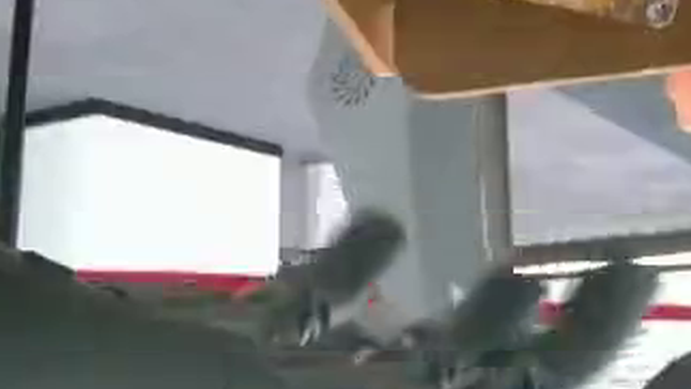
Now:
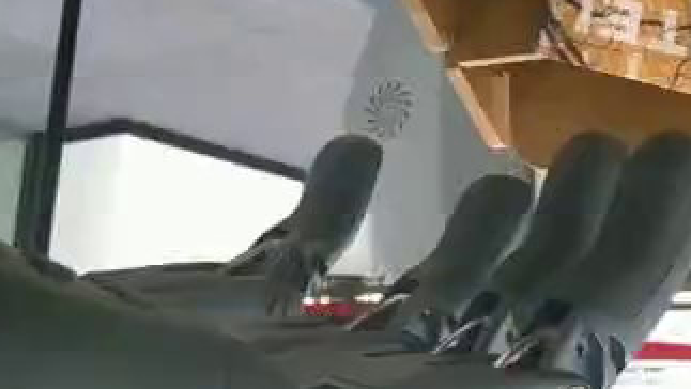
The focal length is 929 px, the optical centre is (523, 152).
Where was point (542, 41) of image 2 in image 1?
out of view
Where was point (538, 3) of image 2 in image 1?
out of view
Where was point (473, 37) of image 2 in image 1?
out of view
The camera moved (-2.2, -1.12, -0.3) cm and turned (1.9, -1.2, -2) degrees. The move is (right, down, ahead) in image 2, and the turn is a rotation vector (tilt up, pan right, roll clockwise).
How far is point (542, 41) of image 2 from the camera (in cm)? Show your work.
Match in image 1: out of view, so can't triangulate
Depth ≈ 19.6 cm
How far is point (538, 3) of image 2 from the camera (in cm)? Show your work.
Match in image 1: out of view, so can't triangulate
Depth ≈ 19.5 cm
